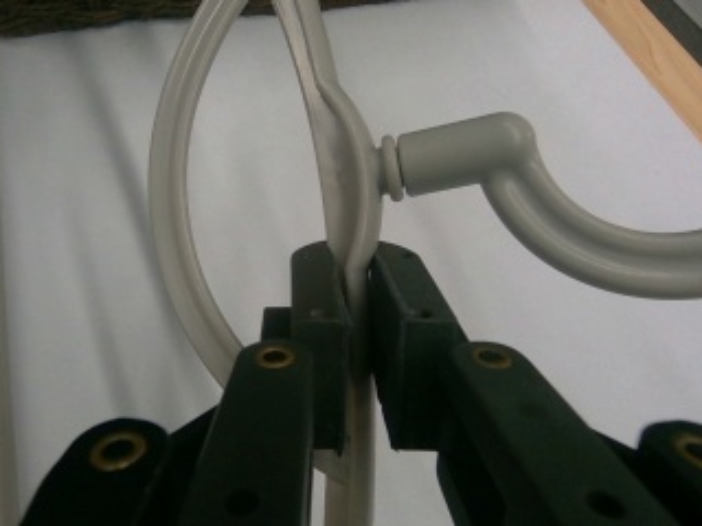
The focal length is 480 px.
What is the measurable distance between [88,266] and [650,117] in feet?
1.25

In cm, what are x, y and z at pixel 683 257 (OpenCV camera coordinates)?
(6.0, -0.1, 9.1)

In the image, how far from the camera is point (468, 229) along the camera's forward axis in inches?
10.94

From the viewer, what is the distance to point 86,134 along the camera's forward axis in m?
0.24

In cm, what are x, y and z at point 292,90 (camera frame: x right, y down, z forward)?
(-3.6, -10.5, 28.9)

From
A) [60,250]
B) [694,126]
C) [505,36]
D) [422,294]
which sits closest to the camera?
[422,294]

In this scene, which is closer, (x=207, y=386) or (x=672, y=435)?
(x=672, y=435)

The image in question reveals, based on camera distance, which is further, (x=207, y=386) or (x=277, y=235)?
(x=277, y=235)

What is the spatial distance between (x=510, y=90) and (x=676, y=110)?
6.00 inches

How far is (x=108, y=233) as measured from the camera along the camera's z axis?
0.23 metres

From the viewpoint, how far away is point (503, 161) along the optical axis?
0.295 feet

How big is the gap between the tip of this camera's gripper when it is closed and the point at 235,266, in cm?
13.4

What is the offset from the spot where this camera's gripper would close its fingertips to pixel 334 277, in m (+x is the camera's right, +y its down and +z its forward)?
(-0.001, -0.006, -0.025)

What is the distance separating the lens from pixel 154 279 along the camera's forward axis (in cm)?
22.1

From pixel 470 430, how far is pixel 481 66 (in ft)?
1.07

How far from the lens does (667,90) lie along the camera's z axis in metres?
0.40

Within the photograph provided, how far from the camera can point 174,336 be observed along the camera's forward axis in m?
0.21

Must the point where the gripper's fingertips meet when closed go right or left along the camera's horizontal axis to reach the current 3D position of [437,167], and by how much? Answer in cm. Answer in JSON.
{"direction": "right", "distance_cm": 1.8}

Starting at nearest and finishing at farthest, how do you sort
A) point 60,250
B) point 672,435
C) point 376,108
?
point 672,435 → point 60,250 → point 376,108

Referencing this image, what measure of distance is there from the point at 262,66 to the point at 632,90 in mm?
272

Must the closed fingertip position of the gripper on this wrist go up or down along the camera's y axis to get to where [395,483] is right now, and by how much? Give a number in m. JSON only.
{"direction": "down", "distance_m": 0.089}

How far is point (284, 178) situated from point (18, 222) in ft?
0.44

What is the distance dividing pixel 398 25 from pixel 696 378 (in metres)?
0.28

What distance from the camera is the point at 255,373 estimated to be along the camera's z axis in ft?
0.21

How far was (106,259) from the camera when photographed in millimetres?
219

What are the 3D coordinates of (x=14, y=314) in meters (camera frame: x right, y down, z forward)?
(-0.151, 0.023, 0.199)

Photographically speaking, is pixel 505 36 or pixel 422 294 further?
pixel 505 36
